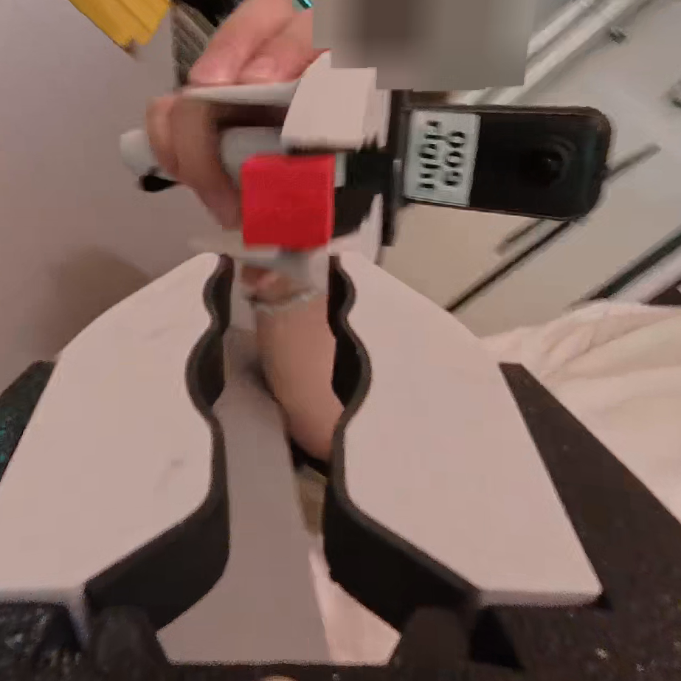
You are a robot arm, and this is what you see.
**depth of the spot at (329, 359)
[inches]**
16.6 inches

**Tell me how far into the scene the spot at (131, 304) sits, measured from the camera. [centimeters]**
10.2 centimeters

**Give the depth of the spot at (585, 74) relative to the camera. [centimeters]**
374.4 centimeters

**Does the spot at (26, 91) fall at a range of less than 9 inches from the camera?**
no

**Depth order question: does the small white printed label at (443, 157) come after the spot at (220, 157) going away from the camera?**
yes

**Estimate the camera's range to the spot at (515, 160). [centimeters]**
25.3 centimeters

